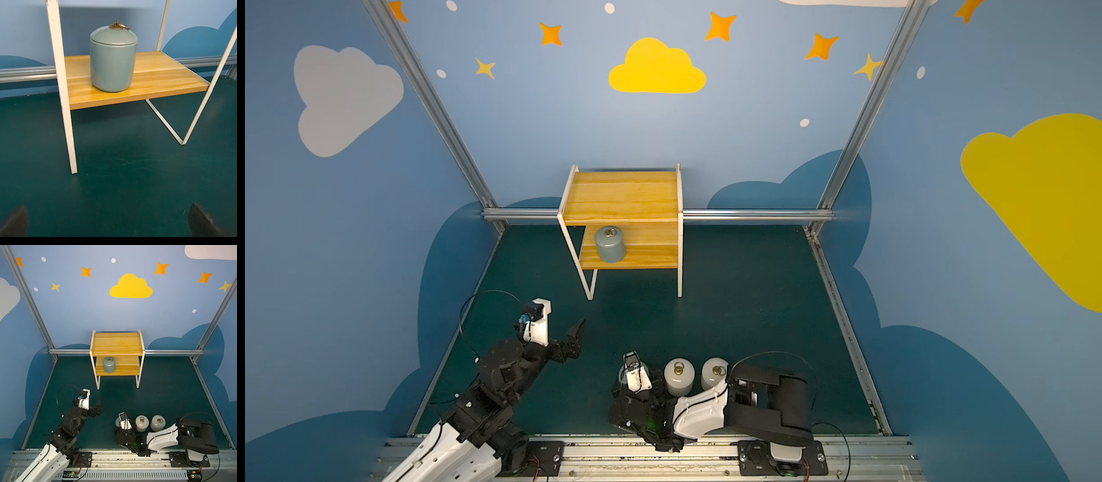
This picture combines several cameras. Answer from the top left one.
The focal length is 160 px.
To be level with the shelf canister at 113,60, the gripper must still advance 178 mm.
